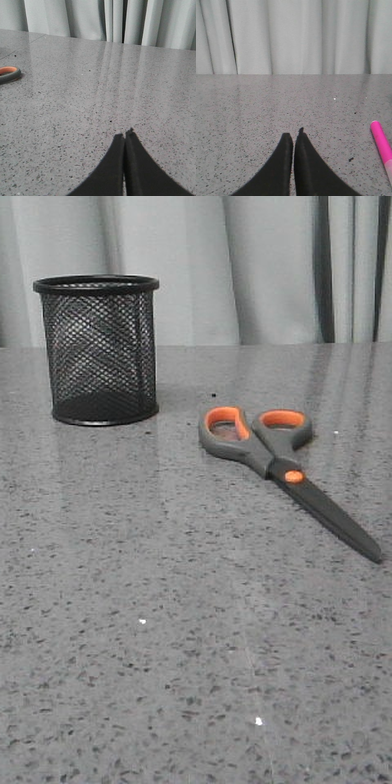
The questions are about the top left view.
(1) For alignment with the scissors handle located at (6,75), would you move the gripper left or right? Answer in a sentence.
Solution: From the hand's current position, the scissors handle located at (6,75) is to the left.
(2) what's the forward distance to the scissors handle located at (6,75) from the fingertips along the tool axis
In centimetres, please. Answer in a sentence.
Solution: Looking down the gripper's axis, the fingertips are behind the scissors handle located at (6,75) by 21.9 centimetres.
